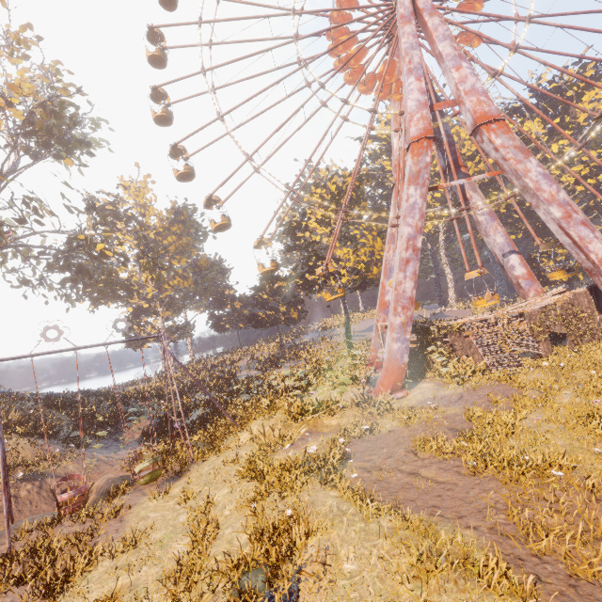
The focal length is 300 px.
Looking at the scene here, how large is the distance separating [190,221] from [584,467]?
5198 cm

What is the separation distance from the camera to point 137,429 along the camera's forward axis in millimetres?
22047

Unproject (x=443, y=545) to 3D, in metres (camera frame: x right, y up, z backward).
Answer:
(2.76, -4.73, -5.84)

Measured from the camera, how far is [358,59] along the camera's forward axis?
23.2m

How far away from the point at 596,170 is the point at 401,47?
30779 mm

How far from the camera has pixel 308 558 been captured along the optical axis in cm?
612

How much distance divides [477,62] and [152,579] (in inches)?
1280

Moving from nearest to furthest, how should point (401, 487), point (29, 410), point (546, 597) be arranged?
point (546, 597) < point (401, 487) < point (29, 410)

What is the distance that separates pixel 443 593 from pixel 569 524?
11.2 ft

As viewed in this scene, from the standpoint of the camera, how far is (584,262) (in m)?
17.8

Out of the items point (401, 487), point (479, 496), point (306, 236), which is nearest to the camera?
point (479, 496)

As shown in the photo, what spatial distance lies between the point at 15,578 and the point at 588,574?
1297cm

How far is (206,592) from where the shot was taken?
6.43 meters

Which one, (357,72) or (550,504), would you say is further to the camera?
(357,72)

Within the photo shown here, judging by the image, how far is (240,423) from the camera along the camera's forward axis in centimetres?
1705

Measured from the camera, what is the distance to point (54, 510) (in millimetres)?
13367

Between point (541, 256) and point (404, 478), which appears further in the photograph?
point (541, 256)

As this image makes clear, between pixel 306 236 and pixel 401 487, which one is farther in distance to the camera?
pixel 306 236

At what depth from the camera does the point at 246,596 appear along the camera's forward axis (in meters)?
5.66

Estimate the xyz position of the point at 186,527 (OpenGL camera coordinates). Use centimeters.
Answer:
(-339, -672, -894)

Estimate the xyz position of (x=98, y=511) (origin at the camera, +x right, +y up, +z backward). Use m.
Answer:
(-7.18, -7.45, -10.66)

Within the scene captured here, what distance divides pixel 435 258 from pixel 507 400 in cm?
4538

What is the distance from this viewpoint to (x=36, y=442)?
1631 cm
